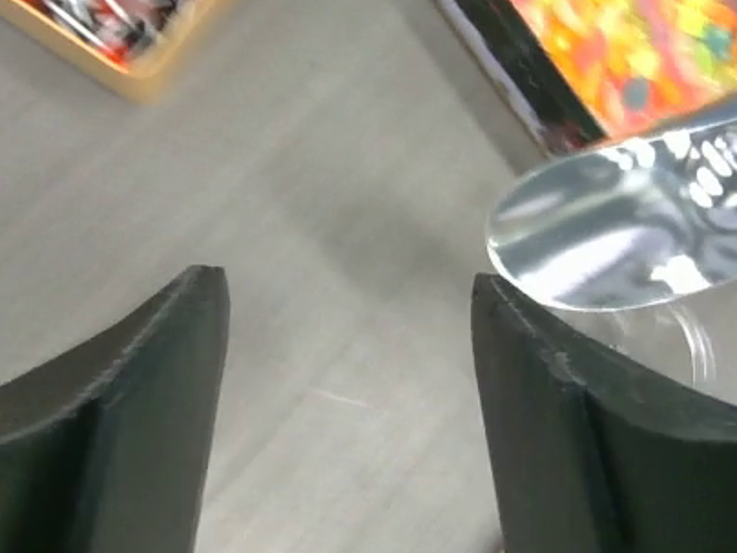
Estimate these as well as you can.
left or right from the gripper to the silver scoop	right
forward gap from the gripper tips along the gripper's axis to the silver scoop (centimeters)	5.1
